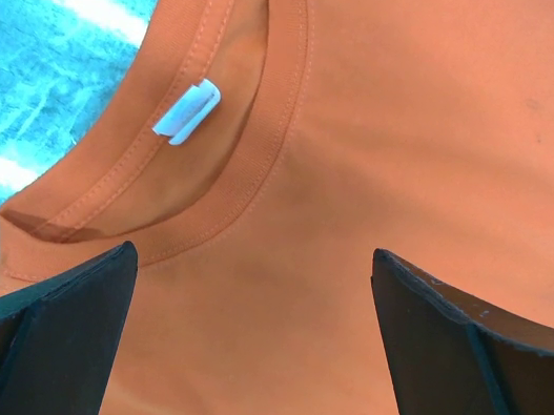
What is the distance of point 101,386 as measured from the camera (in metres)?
0.120

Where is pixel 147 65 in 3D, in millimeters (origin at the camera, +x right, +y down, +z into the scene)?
(-57, -62, 179)

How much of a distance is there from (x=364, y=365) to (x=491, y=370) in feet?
0.694

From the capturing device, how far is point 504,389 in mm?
66

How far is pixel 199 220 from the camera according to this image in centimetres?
20.6

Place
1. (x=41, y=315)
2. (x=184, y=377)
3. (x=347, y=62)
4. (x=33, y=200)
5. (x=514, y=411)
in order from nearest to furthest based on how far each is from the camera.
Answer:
(x=514, y=411) < (x=41, y=315) < (x=33, y=200) < (x=347, y=62) < (x=184, y=377)

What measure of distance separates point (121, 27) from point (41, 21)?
0.031 metres

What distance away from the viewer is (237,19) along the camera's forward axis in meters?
0.185

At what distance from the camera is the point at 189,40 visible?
0.595 feet

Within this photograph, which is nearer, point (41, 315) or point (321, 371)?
point (41, 315)

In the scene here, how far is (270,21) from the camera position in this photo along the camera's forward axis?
0.189 meters

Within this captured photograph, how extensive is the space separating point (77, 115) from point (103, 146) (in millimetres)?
17

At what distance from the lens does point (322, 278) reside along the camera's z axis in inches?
9.37

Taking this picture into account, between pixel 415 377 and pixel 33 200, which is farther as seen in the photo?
pixel 33 200

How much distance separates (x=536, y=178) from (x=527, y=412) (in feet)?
0.811

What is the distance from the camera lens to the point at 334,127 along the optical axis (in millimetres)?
214

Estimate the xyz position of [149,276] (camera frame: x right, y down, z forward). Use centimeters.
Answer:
(-6.4, 3.5, 20.7)

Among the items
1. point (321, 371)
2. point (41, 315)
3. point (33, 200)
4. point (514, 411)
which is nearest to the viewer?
point (514, 411)

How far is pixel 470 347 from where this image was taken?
0.253 feet

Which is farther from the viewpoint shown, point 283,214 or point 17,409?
point 283,214

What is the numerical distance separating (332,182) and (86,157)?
0.123m

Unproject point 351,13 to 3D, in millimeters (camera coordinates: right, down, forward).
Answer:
(36, -95, 200)

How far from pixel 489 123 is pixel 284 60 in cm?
13.1
